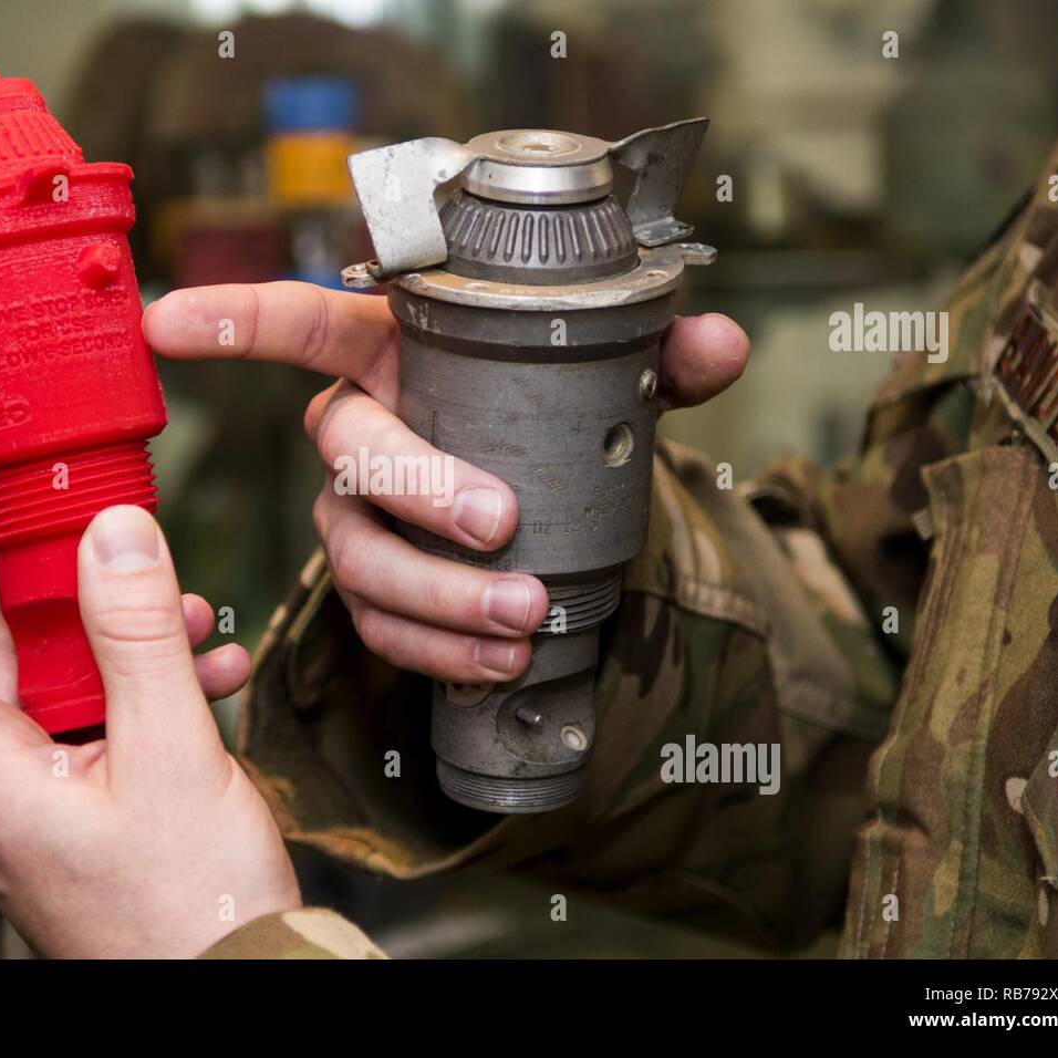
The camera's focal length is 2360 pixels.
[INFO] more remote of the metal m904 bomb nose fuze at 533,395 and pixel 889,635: Pixel 889,635
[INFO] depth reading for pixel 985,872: 0.715 metres
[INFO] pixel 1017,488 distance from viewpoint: 0.756 metres
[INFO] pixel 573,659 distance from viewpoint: 0.699 metres
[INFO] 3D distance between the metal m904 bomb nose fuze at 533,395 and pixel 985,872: 0.209 metres
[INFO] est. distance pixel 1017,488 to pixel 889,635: 0.140 metres
